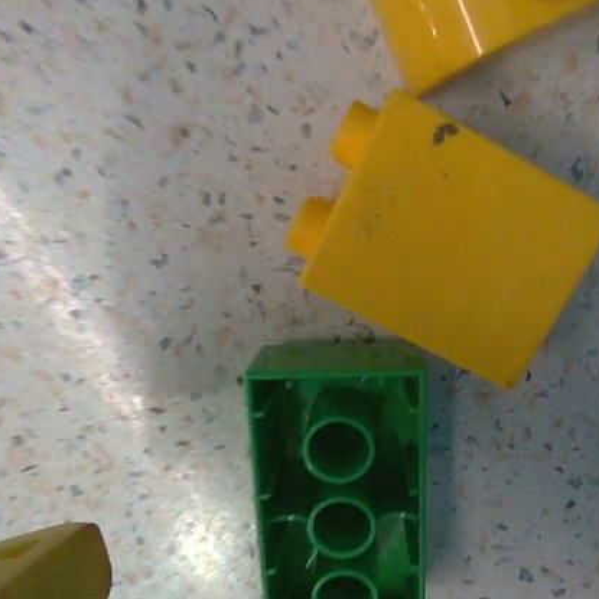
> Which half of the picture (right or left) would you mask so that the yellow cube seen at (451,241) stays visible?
Left
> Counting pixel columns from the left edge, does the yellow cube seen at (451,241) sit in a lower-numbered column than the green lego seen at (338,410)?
No
